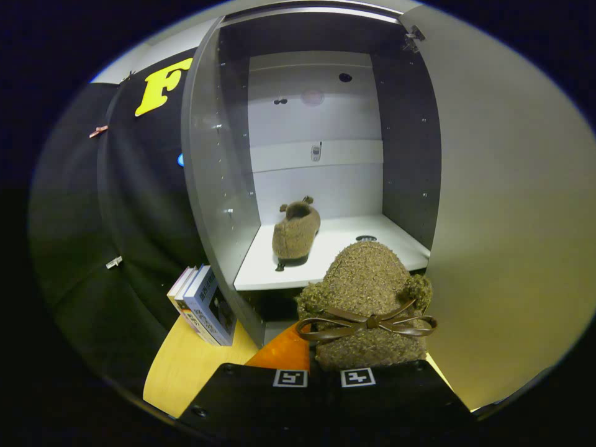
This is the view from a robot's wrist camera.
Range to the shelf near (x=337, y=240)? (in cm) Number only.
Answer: 42
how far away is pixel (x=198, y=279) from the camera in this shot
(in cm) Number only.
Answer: 43
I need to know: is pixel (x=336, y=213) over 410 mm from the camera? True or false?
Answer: True
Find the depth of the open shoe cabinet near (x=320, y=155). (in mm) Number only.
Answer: 494
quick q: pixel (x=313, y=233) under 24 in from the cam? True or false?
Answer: True
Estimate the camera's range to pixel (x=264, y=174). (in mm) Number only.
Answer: 514
